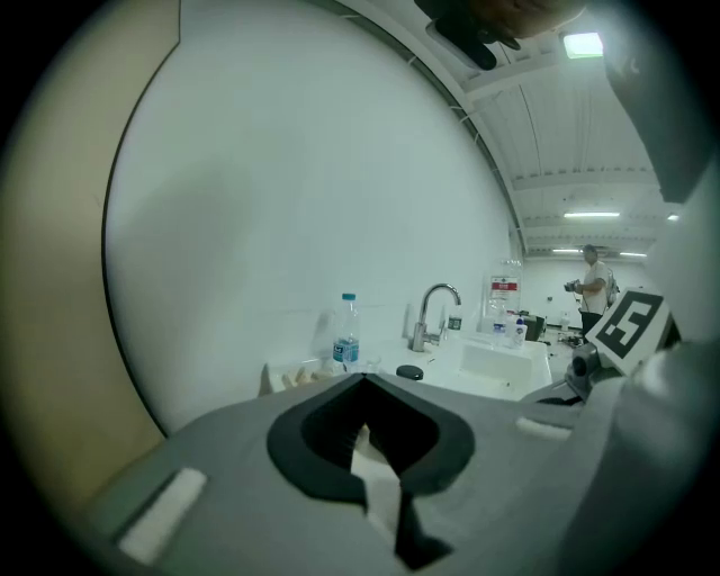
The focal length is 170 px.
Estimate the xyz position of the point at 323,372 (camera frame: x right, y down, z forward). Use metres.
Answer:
(-0.090, 0.206, 0.379)

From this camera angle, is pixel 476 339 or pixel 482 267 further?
pixel 482 267

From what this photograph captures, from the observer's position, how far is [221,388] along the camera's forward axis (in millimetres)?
276

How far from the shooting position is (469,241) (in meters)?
1.044

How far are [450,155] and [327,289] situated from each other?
1221 mm

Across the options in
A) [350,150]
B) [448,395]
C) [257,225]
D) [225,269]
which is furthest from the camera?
[350,150]

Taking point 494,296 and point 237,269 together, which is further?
point 494,296

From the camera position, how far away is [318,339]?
42.4cm

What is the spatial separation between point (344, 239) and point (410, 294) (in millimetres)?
339

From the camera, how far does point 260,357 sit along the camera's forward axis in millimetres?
335

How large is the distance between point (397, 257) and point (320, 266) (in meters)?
0.296

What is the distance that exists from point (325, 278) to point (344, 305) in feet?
0.299

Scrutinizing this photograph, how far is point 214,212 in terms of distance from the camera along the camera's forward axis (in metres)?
0.265

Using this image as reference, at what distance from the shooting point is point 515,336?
2.061ft

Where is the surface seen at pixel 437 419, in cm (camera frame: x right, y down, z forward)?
(2.9, 5.1, 5.2)

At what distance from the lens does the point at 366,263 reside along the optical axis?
1.664 feet

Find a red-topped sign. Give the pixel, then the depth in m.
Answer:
[503, 293], 1.099 m

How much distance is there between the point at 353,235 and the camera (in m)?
0.476
